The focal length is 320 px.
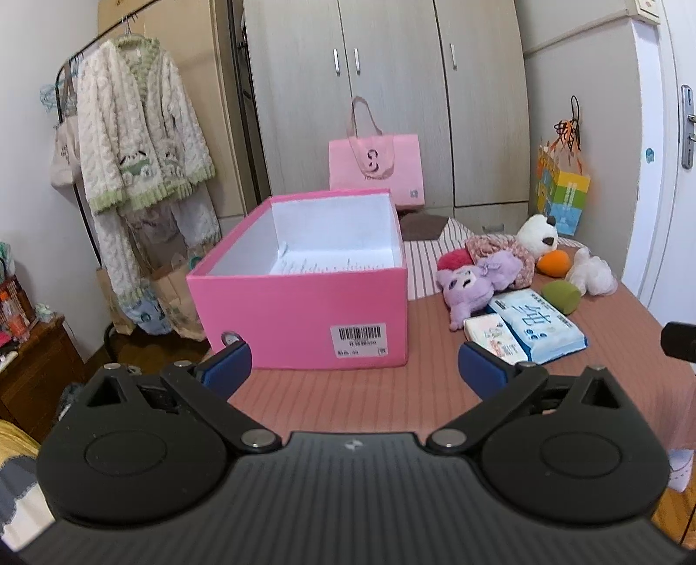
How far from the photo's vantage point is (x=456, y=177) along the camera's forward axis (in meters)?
1.180

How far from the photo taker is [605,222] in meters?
0.693

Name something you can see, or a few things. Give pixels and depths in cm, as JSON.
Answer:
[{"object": "fluffy cream-and-green robe", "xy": [139, 126], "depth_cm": 84.7}]

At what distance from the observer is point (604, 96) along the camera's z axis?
57.7 centimetres

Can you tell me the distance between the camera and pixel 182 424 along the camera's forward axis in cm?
6.0

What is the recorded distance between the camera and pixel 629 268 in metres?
0.615

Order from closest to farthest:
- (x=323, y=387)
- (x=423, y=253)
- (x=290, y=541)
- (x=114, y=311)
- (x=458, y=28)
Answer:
(x=290, y=541)
(x=323, y=387)
(x=423, y=253)
(x=458, y=28)
(x=114, y=311)

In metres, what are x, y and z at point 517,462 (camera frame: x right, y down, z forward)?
(0.032, 0.038, 0.049)

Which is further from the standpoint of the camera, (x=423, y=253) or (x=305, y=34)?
(x=305, y=34)

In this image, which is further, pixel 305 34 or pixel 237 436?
pixel 305 34

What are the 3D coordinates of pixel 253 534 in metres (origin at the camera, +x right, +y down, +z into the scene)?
(-0.015, 0.040, 0.035)

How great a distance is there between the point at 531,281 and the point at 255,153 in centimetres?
112.0

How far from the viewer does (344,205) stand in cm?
52.5

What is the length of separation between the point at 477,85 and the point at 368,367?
1.150 m

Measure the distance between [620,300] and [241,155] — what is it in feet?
4.558

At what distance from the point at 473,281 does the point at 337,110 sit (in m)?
0.942

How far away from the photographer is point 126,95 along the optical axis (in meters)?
0.769

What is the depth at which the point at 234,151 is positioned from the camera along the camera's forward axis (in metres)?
1.237
